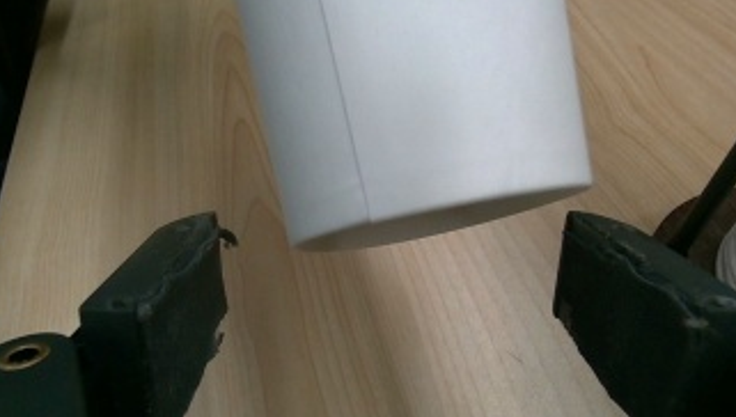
- how far the cup at (x=416, y=81) from pixel (x=423, y=40)
Measure in millimeters. A rough figure will do.
- about 7 millimeters
- In the actual world, pixel (x=283, y=253) is how far from pixel (x=514, y=58) (millimeters)? A rough figure will do.
- about 144 millimeters
- Depth-wise, the cup at (x=416, y=81) or pixel (x=97, y=244): which comes first?
- the cup at (x=416, y=81)
- checking depth order, pixel (x=381, y=363) or pixel (x=528, y=152) nearer the camera?
- pixel (x=528, y=152)
- Which is closest to the camera between pixel (x=283, y=253) and pixel (x=514, y=58)?
- pixel (x=514, y=58)
- What's the z-distance of pixel (x=423, y=40) from the camera (millimeters)? A rough figure will do.
- about 89 millimeters
- How far off is pixel (x=468, y=129) from whoever took this picture (millimeters)? A rough figure will do.
- about 90 millimeters
- Measure pixel (x=468, y=129) to pixel (x=528, y=152), straight line. Measure in millimeters. A rough figure will do.
- about 12 millimeters
